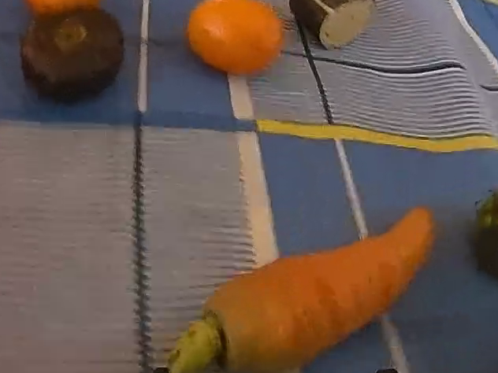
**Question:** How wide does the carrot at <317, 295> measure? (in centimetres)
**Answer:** Approx. 2.8 cm.

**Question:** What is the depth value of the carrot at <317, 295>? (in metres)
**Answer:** Approx. 0.127 m.

